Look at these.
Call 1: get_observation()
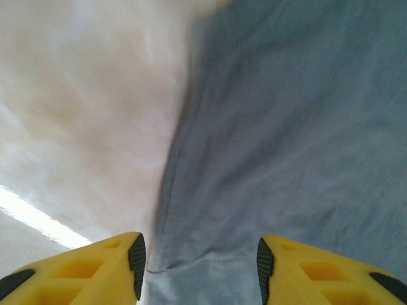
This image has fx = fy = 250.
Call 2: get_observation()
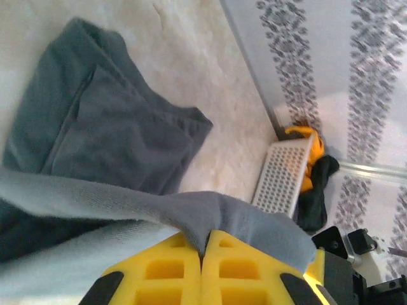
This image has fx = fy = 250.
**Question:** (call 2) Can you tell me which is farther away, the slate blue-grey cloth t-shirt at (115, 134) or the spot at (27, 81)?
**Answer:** slate blue-grey cloth t-shirt at (115, 134)

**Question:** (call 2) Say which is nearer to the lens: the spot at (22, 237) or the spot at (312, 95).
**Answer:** spot at (22, 237)

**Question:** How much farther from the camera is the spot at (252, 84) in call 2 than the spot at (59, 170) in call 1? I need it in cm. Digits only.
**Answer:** 37.6

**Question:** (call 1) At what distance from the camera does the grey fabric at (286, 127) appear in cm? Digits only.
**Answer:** 20.6

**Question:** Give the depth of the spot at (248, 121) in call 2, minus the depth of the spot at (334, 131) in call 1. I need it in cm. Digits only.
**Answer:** 28.7

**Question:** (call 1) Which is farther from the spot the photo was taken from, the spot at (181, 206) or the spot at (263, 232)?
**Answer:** spot at (263, 232)

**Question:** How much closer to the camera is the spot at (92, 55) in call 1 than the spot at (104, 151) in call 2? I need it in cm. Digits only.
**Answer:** 12.2

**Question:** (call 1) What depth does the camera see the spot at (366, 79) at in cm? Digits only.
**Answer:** 23.5

